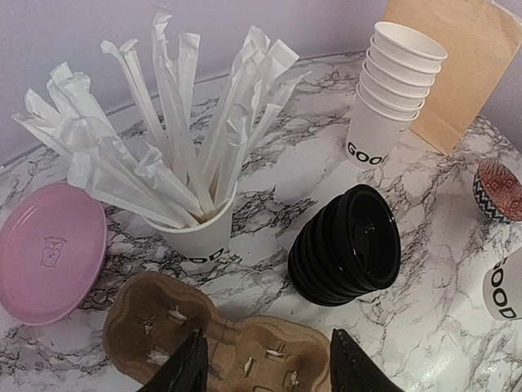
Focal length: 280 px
Compute the x-y correction (tool frame, no approach) needed to point the gripper at the top cup.
right by 15.2 centimeters / up by 12.6 centimeters
how much sideways and how much vertical for the gripper to target the brown bag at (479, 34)
right by 29.7 centimeters / up by 19.3 centimeters
Please state the horizontal and vertical adjustment that aligns the gripper's axis with the brown pulp cup carrier.
left by 0.8 centimeters / down by 15.3 centimeters
